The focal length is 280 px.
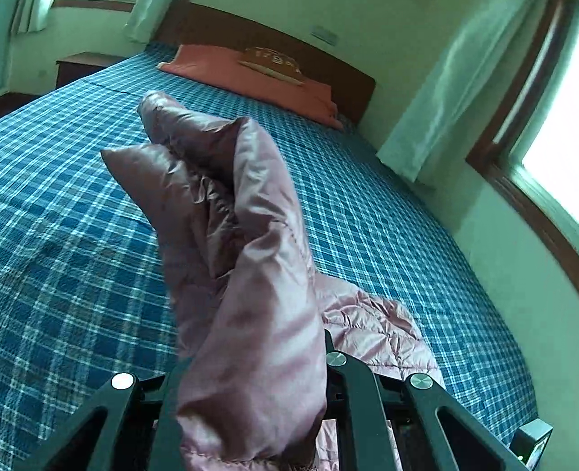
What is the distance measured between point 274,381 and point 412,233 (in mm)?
862

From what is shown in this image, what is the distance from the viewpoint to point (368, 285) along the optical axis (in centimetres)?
51.0

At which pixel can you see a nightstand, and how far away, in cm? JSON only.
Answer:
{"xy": [84, 66], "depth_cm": 101.8}

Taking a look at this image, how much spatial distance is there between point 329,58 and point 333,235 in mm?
1507

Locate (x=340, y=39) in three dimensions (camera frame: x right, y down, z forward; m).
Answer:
(0.359, -1.308, 1.523)

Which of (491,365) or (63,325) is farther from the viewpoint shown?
(491,365)

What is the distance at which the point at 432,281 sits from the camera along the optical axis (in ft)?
2.160

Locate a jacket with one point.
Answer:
(371, 325)

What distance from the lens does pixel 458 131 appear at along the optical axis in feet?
3.352

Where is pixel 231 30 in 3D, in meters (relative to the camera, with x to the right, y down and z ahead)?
(-0.327, -1.231, 1.326)

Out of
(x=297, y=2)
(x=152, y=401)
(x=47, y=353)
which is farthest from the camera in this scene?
(x=297, y=2)

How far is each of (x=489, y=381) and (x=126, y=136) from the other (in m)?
0.994

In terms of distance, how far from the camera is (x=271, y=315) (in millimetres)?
70

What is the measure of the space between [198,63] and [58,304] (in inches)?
52.78

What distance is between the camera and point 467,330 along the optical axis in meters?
0.572

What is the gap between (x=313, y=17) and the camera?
4.628 ft

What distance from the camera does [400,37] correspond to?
1530 mm

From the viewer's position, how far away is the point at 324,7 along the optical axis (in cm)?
137.1

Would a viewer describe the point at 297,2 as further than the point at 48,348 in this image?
Yes

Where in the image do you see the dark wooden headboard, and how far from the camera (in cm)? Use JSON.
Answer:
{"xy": [273, 41], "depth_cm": 142.0}
